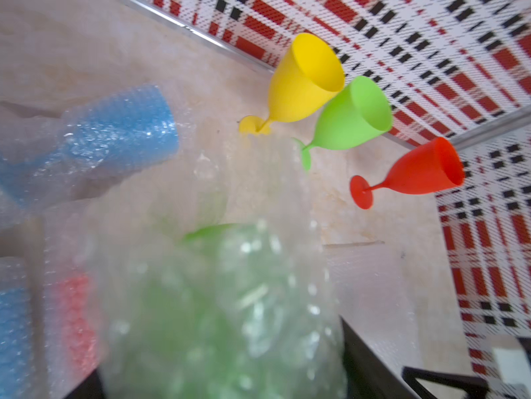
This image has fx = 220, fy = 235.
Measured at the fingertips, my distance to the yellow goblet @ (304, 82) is 10 inches.
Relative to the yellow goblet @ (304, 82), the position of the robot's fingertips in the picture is lower.
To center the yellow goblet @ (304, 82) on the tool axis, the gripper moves 3 inches to the right and 3 inches up.
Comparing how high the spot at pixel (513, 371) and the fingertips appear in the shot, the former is lower.
